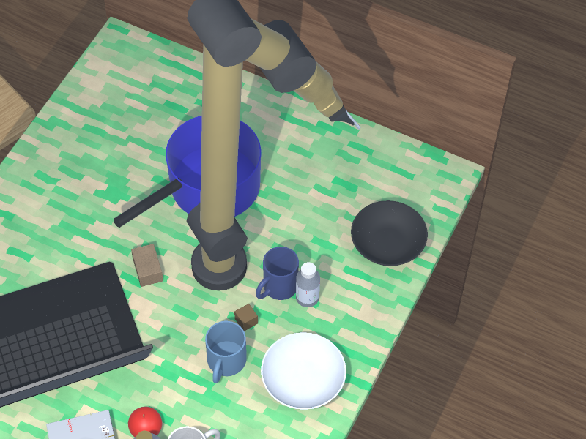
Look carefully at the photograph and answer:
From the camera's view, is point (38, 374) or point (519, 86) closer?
point (38, 374)

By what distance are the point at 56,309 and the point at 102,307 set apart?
9.2cm

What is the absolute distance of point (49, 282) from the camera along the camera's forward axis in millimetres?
2876

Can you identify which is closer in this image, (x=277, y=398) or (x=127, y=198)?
(x=277, y=398)

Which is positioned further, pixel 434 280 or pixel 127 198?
pixel 434 280

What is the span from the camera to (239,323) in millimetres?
2830

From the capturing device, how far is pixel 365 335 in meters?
2.83

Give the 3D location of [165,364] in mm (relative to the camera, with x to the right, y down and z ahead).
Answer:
(-254, 289, 2792)

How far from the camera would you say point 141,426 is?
265.8 centimetres

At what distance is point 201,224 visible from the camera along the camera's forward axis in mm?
2743

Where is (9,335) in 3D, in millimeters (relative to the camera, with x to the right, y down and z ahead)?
(-568, 233, 2809)

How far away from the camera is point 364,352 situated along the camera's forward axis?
2810mm

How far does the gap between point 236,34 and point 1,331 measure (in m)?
0.92

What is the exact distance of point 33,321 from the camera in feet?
9.27

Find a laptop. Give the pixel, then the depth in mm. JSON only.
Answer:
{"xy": [65, 333], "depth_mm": 2813}

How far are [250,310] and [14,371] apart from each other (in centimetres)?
48.3

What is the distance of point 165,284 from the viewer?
289.0 cm

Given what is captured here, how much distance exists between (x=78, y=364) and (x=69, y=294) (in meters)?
0.16

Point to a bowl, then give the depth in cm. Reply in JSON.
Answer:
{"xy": [389, 233], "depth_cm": 295.7}
